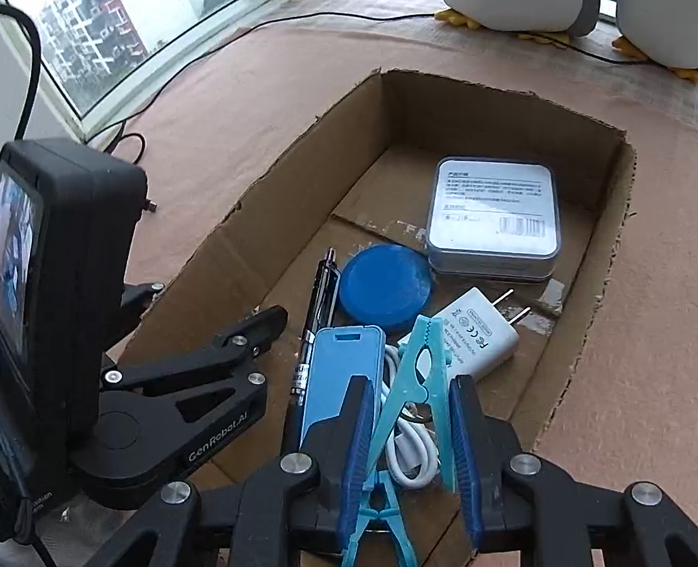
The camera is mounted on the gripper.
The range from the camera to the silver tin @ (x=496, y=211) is 196 mm.
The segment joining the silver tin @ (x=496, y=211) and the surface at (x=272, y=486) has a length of 173 mm.
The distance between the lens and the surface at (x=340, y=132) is 236 mm.
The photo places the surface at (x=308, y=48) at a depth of 407 mm.
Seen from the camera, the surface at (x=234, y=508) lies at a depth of 70 mm.
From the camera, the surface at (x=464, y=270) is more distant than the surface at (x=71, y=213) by 126 mm.
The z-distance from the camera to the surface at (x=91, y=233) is 82 mm.
